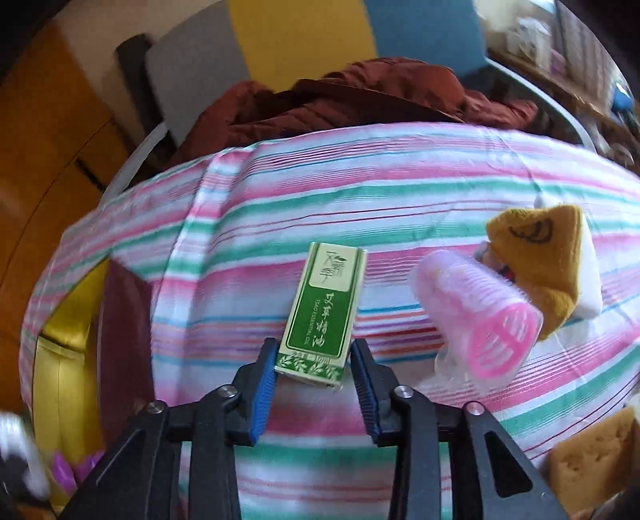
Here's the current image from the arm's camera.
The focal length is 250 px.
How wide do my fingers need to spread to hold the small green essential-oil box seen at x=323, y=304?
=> I'd estimate 2.9 cm.
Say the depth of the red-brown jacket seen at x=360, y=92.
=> That's 27.3 cm.
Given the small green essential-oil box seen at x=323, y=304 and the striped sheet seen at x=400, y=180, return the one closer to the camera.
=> That would be the small green essential-oil box.
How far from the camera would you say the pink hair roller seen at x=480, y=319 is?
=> I'd say 6.8 cm.
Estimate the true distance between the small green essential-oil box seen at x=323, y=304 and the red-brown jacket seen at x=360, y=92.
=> 32.8 cm or so.
